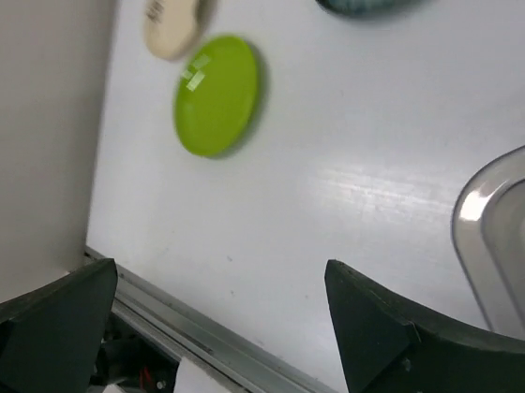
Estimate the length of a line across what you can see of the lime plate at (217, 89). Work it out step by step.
True span ~ 15.3 cm
Edges: (196, 155), (236, 36)
Span in pixels = sqrt((236 - 196)**2 + (155 - 36)**2) = 126 px
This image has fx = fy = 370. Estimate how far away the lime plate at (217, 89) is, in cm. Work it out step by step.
Depth = focal length * true span / span in pixels = 370 * 15.3 / 126 = 44.9 cm
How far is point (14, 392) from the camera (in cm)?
8.2
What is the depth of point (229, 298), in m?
0.450
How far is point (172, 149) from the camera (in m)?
0.544
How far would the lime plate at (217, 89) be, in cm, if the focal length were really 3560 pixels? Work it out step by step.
Depth = focal length * true span / span in pixels = 3560 * 15.3 / 126 = 432.3 cm
